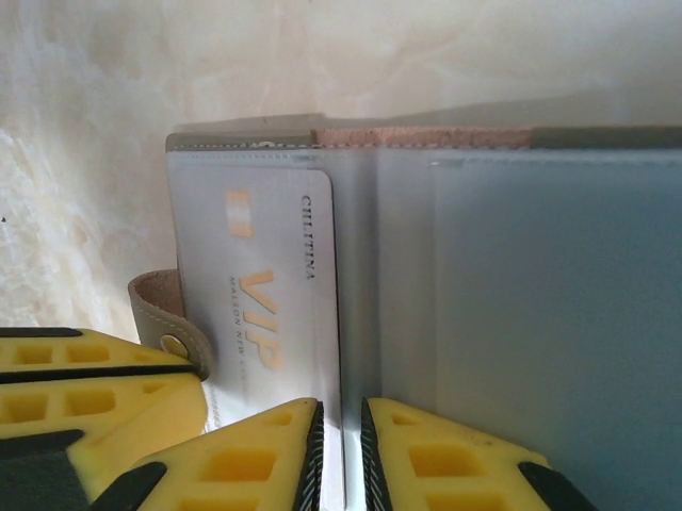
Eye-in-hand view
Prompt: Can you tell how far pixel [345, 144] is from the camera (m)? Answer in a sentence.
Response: From where the picture was taken, pixel [345, 144] is about 0.083 m away.

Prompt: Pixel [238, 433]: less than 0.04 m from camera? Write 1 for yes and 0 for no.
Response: 0

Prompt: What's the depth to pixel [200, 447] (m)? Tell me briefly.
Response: The distance between the lens and pixel [200, 447] is 0.069 m.

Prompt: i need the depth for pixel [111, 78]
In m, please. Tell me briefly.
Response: Measured from the camera, pixel [111, 78] is 0.136 m away.

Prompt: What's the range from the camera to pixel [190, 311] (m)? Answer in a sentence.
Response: Relative to the camera, pixel [190, 311] sits at a depth of 0.123 m.

